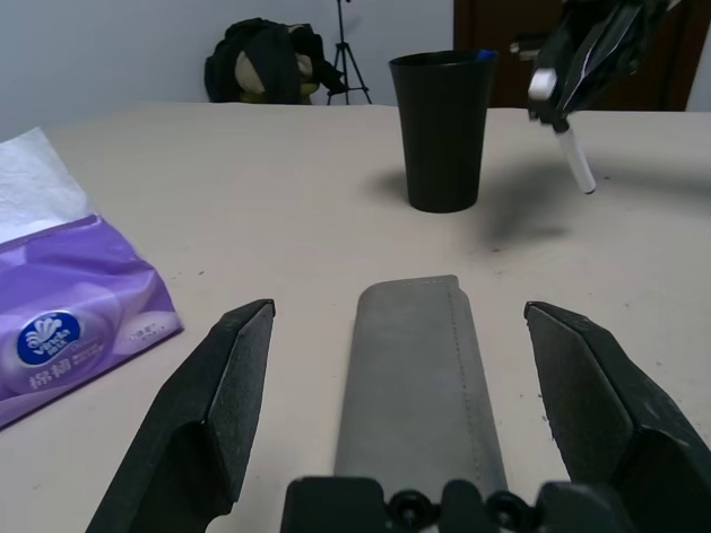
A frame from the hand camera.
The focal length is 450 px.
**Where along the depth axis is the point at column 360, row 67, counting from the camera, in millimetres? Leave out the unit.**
2239

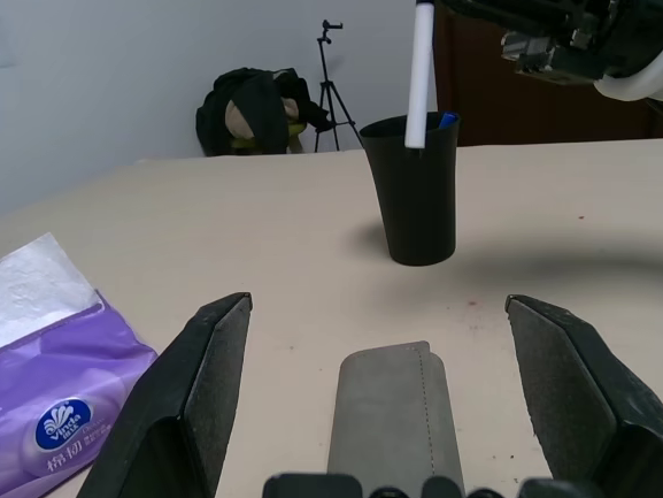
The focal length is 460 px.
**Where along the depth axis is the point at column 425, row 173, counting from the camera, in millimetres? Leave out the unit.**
344

